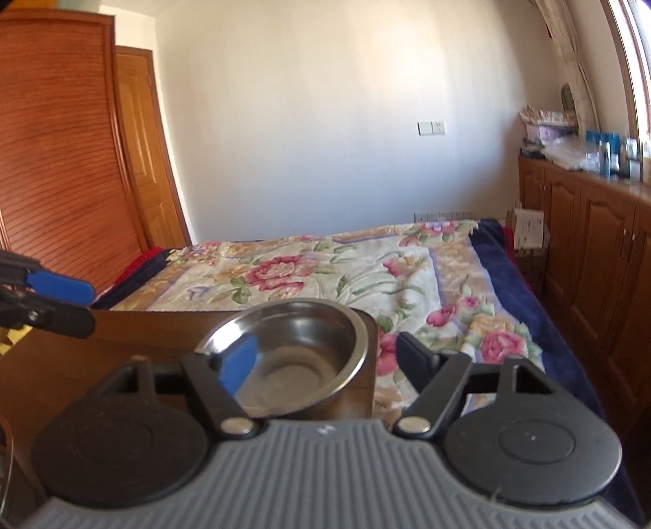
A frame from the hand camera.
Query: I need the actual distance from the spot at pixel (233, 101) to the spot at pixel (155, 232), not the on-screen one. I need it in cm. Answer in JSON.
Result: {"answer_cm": 113}
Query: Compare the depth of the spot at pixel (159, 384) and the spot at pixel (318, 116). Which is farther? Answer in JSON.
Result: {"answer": "spot at pixel (318, 116)"}
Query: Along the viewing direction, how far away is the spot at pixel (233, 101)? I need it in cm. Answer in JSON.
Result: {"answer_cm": 187}
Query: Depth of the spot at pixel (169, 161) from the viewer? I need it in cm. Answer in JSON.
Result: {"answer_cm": 210}
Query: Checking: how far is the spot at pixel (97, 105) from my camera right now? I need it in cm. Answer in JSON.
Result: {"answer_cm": 92}
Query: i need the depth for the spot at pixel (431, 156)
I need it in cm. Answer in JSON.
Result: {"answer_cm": 178}
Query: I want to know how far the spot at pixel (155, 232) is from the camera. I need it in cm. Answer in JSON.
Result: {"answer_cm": 201}
